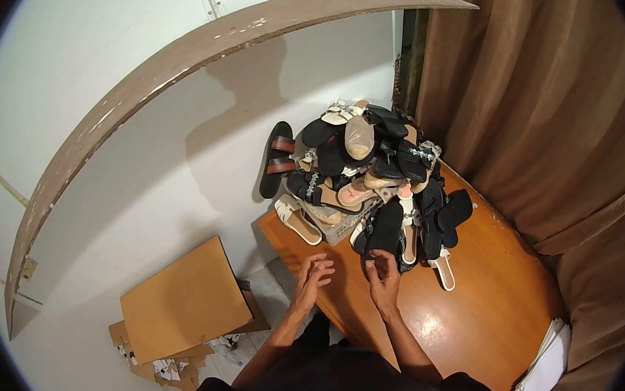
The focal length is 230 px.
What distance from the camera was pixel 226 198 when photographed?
846 millimetres

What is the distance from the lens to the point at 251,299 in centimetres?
130.7

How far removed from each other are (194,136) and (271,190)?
0.318 meters

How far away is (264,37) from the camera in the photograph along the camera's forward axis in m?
0.203

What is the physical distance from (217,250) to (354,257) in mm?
550

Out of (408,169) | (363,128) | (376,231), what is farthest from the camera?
(376,231)

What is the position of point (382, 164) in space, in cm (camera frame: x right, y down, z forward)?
(19.5, -8.7, 61.0)

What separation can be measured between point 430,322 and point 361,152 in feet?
1.991

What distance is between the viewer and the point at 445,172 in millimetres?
841

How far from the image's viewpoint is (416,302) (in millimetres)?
643

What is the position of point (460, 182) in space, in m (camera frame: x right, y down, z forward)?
(0.622, -0.052, 0.816)

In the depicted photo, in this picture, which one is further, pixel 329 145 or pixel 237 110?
pixel 329 145

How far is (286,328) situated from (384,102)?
915mm

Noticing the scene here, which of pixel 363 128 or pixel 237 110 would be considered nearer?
pixel 237 110

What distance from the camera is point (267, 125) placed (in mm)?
724

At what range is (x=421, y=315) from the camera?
62.3 centimetres

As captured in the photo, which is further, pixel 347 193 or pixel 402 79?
pixel 402 79

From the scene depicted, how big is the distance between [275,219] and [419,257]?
1.808ft

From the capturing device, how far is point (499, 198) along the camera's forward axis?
67.4cm

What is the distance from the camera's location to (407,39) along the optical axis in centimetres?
64.6

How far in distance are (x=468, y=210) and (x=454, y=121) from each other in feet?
1.134

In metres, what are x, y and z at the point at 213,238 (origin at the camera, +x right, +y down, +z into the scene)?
(-0.432, 0.190, 0.922)

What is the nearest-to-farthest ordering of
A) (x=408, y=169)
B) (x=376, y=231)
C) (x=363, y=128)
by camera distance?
(x=408, y=169), (x=363, y=128), (x=376, y=231)
